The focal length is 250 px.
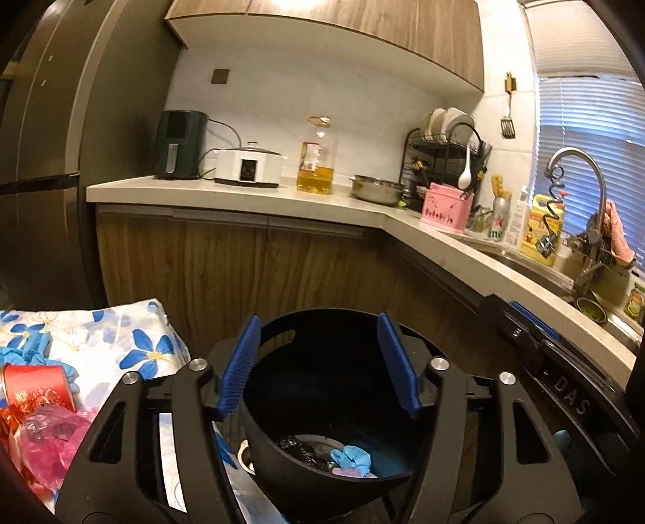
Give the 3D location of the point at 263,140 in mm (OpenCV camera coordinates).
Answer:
(-274, -569, 1088)

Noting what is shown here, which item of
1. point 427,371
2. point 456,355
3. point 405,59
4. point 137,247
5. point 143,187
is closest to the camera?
point 427,371

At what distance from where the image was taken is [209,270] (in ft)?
2.29

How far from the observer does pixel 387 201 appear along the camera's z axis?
1.06 m

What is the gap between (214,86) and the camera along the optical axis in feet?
3.08

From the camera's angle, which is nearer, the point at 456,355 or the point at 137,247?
the point at 456,355

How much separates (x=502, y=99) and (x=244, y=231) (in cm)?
127.7

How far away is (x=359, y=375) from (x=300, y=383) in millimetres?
87

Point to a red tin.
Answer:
(38, 389)

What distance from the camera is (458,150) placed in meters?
0.91

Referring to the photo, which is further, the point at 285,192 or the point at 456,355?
the point at 285,192

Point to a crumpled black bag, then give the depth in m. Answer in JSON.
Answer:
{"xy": [300, 450], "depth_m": 0.335}

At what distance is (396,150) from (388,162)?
0.09 m

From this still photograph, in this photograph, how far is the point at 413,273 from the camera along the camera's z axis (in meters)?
0.58

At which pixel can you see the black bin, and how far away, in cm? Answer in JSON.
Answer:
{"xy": [323, 403], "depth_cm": 35.3}

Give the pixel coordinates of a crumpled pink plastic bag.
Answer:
(53,439)

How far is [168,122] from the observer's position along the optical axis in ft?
2.48

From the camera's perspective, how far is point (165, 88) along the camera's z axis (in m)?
0.83

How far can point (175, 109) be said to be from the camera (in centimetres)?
92.7

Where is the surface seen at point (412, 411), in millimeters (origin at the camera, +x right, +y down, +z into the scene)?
(31, 52, 66)

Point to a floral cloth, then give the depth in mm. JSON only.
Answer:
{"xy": [133, 335], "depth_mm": 270}

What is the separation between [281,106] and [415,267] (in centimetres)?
100.2

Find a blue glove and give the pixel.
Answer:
[28,351]
